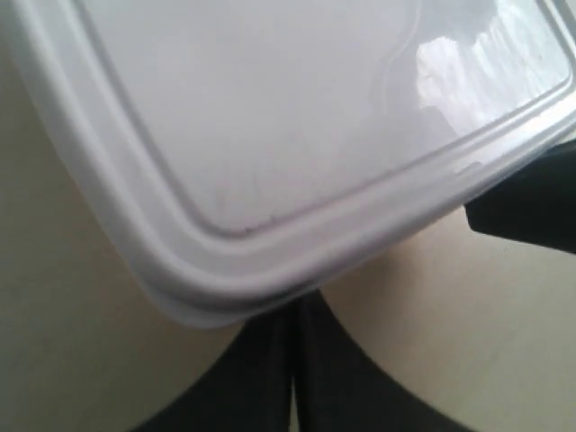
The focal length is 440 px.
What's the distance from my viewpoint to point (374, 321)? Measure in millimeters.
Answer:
174 millimeters
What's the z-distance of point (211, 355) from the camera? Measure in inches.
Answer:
5.8 inches
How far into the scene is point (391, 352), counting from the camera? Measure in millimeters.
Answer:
172 millimeters
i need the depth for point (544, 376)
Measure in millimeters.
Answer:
197 millimeters
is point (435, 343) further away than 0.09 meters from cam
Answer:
yep
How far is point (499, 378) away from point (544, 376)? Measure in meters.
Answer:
0.026 meters
